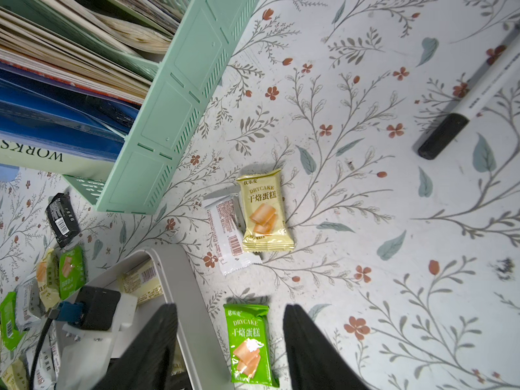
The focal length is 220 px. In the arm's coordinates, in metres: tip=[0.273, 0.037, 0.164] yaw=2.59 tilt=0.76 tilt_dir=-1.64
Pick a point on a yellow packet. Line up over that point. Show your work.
Yellow packet: at (264, 211)
Spot straight below the gripper: (292, 268)
Gap right in the image ≈ -0.025 m
Gap up in the image ≈ 0.058 m
Image right, in the arm's axes = (cos(yaw), sin(yaw)) = (cos(2.59), sin(2.59)) = (-0.852, 0.524)
Image up, in the arm's axes = (-sin(yaw), cos(yaw)) = (-0.524, -0.852)
Move = gap right × image right + gap up × image up = -0.025 × (-0.852, 0.524) + 0.058 × (-0.524, -0.852) = (-0.009, -0.063) m
Goal = tip + move = (0.273, 0.037) + (-0.009, -0.063) = (0.264, -0.026) m
Length of the move = √((-0.009)² + (-0.063)²) = 0.064 m
Already lined up (within 0.02 m)? 0.064 ≥ 0.02, so no
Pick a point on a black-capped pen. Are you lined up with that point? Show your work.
Black-capped pen: at (470, 101)
Spot straight below the gripper: (292, 268)
Gap right in the image ≈ 0.156 m
Gap up in the image ≈ 0.136 m
Image right, in the arm's axes = (cos(yaw), sin(yaw)) = (cos(2.59), sin(2.59)) = (-0.852, 0.524)
Image up, in the arm's axes = (-sin(yaw), cos(yaw)) = (-0.524, -0.852)
Move = gap right × image right + gap up × image up = 0.156 × (-0.852, 0.524) + 0.136 × (-0.524, -0.852) = (-0.204, -0.034) m
Goal = tip + move = (0.273, 0.037) + (-0.204, -0.034) = (0.069, 0.003) m
Length of the move = √((-0.204)² + (-0.034)²) = 0.207 m
Lined up (within 0.02 m)? 0.207 ≥ 0.02, so no
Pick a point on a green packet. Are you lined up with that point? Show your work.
Green packet: at (249, 344)
Spot straight below the gripper: (292, 268)
Gap right in the image ≈ -0.047 m
Gap up in the image ≈ -0.073 m
Image right, in the arm's axes = (cos(yaw), sin(yaw)) = (cos(2.59), sin(2.59)) = (-0.852, 0.524)
Image up, in the arm's axes = (-sin(yaw), cos(yaw)) = (-0.524, -0.852)
Move = gap right × image right + gap up × image up = -0.047 × (-0.852, 0.524) + (-0.073) × (-0.524, -0.852) = (0.078, 0.038) m
Goal = tip + move = (0.273, 0.037) + (0.078, 0.038) = (0.351, 0.075) m
Length of the move = √(0.078² + 0.038²) = 0.087 m
Lined up (within 0.02 m)? 0.087 ≥ 0.02, so no
